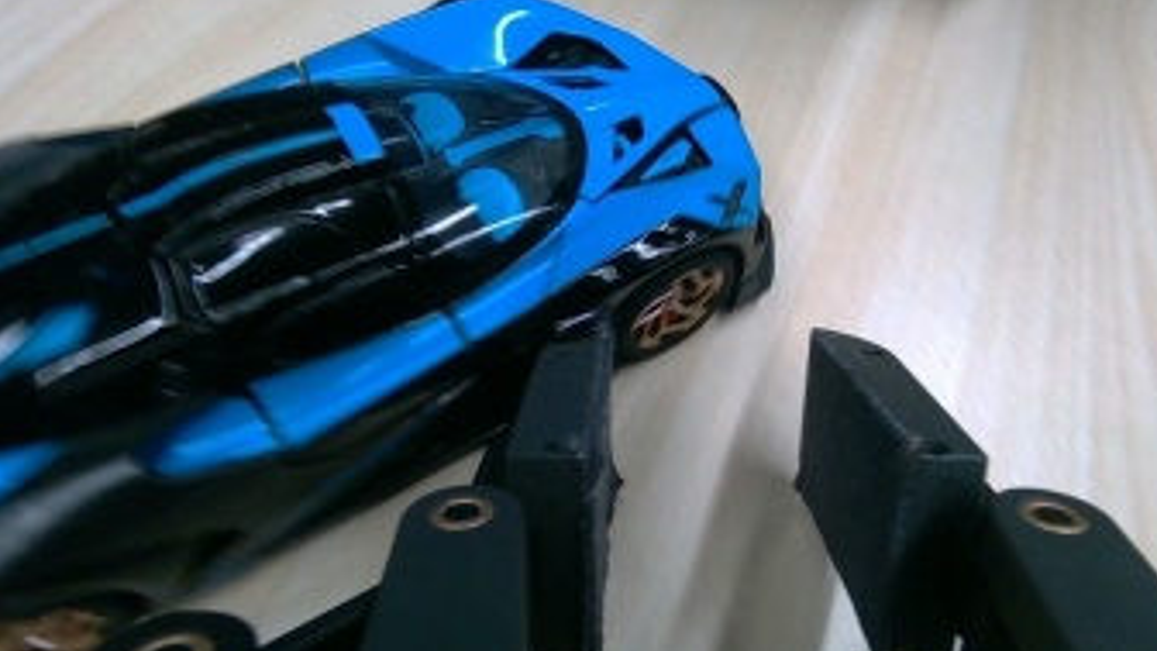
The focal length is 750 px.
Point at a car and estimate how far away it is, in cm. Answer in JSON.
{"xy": [249, 287], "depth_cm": 7.7}
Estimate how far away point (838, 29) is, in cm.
16.6
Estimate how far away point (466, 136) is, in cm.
9.9
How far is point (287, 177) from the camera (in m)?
0.082
